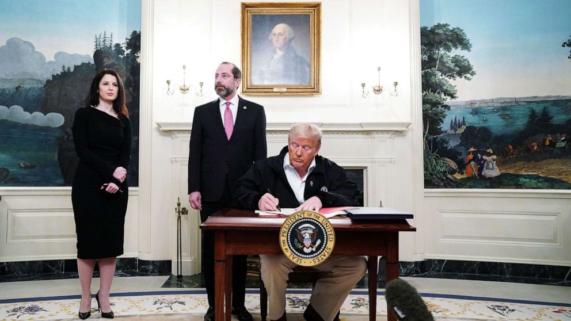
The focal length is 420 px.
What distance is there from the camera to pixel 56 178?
4.79 meters

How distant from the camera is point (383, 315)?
3182 mm

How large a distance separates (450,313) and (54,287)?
3574 millimetres

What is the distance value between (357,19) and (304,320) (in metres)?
3.46

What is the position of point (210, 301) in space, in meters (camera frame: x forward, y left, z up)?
(2.97, 0.53, -1.00)

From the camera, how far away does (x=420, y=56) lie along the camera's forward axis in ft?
16.2

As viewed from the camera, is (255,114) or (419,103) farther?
(419,103)

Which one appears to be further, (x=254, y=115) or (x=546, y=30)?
(x=546, y=30)

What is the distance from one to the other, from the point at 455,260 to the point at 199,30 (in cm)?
394

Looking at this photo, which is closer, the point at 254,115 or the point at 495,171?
the point at 254,115

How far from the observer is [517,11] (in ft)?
15.9

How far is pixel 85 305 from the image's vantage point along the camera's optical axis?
301 centimetres

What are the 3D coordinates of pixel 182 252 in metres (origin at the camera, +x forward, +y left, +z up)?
(4.64, 1.14, -1.01)

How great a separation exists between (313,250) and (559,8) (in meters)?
4.61

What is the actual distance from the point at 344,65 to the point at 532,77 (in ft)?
6.95

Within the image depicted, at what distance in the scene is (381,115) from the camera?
4867 millimetres

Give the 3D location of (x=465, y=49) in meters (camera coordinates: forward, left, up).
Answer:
(4.97, -2.13, 1.31)

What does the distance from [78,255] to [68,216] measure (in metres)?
2.11

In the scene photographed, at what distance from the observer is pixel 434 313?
3.22m

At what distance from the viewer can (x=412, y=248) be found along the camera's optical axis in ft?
15.6

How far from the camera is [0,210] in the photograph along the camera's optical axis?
4.58 meters
